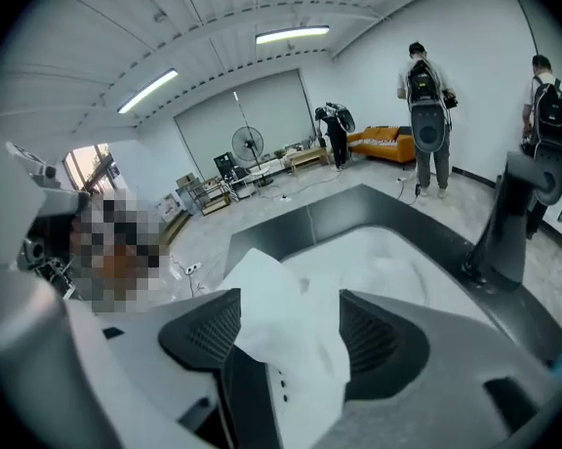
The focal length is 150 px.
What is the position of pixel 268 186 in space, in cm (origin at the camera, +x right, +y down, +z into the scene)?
(-28.9, -88.1, 335.2)

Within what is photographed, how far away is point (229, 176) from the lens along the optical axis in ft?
10.231

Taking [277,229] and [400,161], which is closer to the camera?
[277,229]

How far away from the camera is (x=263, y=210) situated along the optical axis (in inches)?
94.76

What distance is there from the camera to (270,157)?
13.257 feet

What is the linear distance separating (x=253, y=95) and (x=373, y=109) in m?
3.007

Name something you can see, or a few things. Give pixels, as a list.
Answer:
- towel (287, 325)

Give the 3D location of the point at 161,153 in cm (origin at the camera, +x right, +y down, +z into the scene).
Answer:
(-343.8, -198.0, 326.0)

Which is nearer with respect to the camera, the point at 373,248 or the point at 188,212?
the point at 373,248

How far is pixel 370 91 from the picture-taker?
2.188m

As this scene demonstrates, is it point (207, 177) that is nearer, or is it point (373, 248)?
point (373, 248)

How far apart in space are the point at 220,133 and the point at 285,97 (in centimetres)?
200.9

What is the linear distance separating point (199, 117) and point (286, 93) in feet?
7.969

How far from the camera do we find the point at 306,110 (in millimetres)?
3415

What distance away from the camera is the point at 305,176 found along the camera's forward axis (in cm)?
315.2

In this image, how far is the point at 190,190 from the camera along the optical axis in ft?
9.930

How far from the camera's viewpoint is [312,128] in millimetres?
3711

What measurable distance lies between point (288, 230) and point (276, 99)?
4.344 metres
